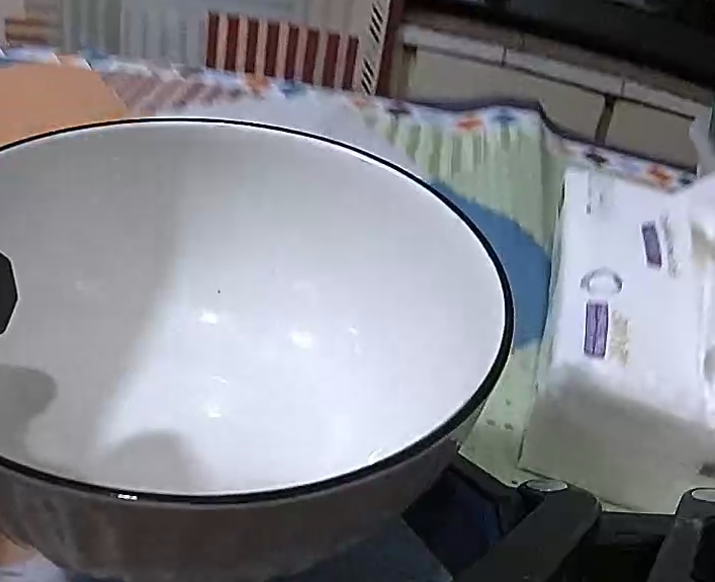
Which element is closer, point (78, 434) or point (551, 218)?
point (78, 434)

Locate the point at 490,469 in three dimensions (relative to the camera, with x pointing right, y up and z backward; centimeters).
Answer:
(4.4, -5.6, -23.6)

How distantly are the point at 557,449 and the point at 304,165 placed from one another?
0.435 ft

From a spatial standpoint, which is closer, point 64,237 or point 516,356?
point 64,237

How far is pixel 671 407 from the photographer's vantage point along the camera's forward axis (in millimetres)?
216

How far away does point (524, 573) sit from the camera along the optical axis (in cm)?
7.5

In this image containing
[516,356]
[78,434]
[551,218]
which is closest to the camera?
[78,434]

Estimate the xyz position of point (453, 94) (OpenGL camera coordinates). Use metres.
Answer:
(0.163, 0.311, -1.190)

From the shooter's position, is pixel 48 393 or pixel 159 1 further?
pixel 159 1

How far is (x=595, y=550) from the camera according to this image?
0.09m

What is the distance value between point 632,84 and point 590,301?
103.4cm

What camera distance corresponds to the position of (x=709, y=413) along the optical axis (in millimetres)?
213

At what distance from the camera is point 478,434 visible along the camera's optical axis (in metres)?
0.25

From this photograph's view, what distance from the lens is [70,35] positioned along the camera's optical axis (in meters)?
1.20

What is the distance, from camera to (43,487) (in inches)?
3.26

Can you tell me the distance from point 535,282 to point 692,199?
0.08 m

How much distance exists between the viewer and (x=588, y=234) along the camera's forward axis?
0.884 ft

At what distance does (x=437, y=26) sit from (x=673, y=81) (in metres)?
0.41

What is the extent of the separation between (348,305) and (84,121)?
29.3cm

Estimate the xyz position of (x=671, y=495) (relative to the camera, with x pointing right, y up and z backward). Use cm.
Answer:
(10.7, -6.6, -23.1)

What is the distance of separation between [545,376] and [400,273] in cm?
9.5

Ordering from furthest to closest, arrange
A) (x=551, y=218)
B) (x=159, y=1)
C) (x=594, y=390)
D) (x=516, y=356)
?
(x=159, y=1) > (x=551, y=218) > (x=516, y=356) > (x=594, y=390)

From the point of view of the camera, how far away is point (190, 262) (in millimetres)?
166
